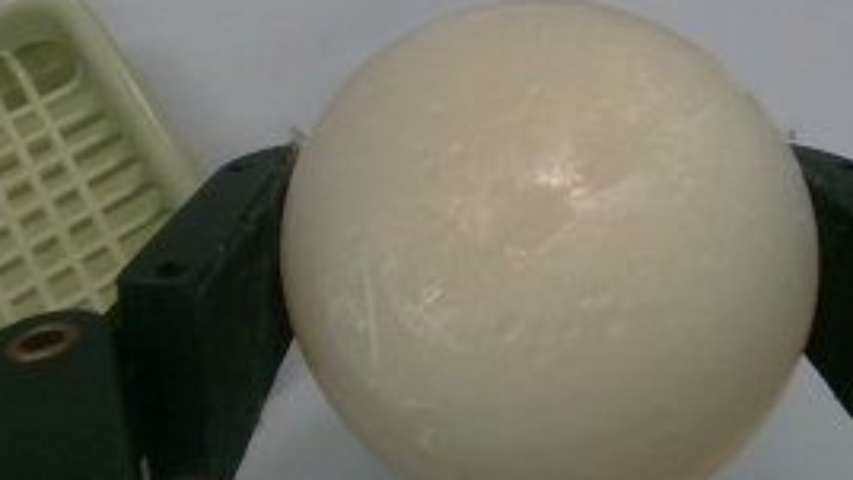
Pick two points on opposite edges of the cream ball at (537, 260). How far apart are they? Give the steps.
Physical size ~ 6.0 cm
Edge pixels: (284, 260), (816, 260)
Size in pixels = 816 - 284 = 532 px
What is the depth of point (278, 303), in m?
0.085
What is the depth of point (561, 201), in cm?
7.1
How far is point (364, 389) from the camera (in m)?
0.069
